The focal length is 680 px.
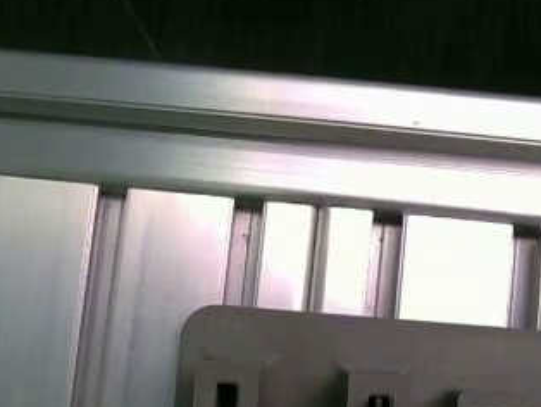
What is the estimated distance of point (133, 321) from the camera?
189 millimetres

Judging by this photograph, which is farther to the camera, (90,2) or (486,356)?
(90,2)

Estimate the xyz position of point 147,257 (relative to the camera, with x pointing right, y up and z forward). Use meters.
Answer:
(-0.035, -0.015, 0.192)

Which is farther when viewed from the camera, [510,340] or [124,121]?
[124,121]

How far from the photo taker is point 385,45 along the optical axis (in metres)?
1.021

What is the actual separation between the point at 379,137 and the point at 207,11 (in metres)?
0.891

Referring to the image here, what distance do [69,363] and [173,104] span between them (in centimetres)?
7.8

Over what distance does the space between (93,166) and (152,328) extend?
4.9cm

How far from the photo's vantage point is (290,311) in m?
0.181

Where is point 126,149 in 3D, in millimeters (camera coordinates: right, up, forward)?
(-41, 15, 198)

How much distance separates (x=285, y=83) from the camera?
0.656ft

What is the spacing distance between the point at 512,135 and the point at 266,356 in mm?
93

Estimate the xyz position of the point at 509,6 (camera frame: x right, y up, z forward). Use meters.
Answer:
(0.352, 0.288, 1.033)

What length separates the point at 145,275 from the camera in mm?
191

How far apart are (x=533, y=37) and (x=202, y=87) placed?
93.8cm

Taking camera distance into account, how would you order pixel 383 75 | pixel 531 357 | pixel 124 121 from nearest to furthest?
pixel 531 357 → pixel 124 121 → pixel 383 75

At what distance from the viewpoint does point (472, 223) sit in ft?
0.628

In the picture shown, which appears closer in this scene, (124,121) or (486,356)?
(486,356)

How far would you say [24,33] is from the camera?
104.1cm

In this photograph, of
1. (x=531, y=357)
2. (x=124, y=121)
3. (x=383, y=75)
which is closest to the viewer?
(x=531, y=357)

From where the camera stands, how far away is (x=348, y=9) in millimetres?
1036

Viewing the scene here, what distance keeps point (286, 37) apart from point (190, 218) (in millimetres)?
870

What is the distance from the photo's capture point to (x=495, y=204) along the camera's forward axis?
19.2 centimetres
